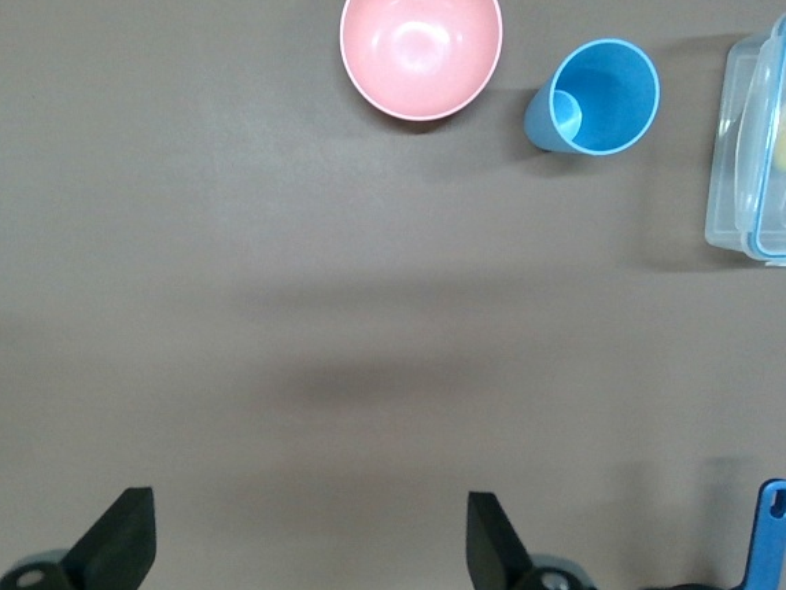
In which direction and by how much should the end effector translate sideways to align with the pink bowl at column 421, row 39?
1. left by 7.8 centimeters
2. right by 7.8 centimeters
2.
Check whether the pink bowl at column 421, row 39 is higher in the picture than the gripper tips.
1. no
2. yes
2.
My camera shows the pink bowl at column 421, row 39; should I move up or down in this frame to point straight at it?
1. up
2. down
1.
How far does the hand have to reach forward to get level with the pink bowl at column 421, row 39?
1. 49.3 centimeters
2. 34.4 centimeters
2.
